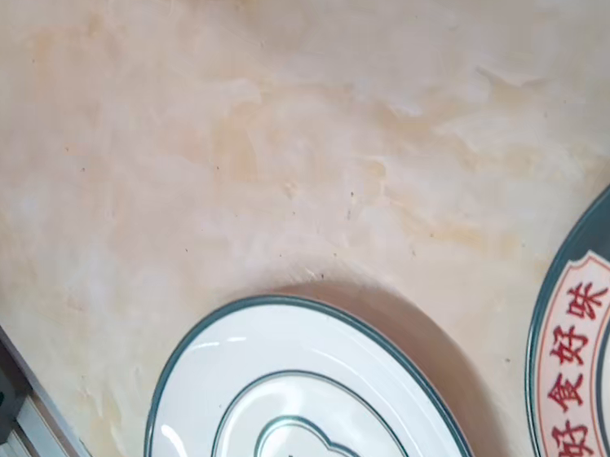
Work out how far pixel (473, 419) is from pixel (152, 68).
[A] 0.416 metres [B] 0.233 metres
[B] 0.233 metres
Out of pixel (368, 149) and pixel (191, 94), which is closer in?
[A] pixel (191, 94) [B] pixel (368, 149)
[B] pixel (368, 149)
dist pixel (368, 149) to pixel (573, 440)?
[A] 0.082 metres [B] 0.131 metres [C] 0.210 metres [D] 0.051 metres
[B] 0.131 metres
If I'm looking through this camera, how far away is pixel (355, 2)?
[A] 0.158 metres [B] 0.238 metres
[B] 0.238 metres
